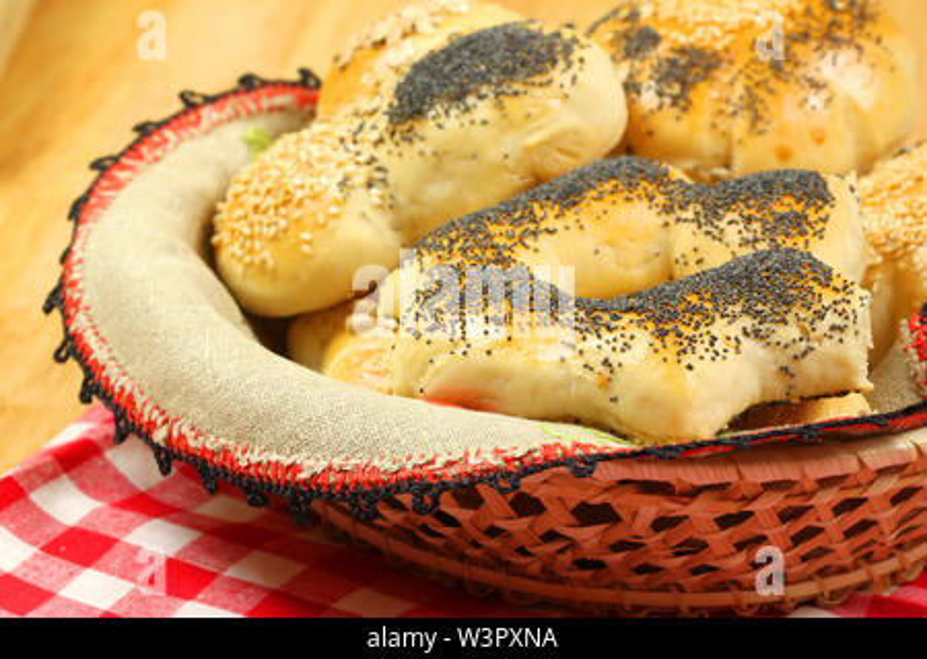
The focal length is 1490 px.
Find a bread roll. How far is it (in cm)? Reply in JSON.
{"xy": [647, 227], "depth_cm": 37.1}
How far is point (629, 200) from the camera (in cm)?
37.2
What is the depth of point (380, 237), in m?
0.392
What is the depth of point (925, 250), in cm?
37.4
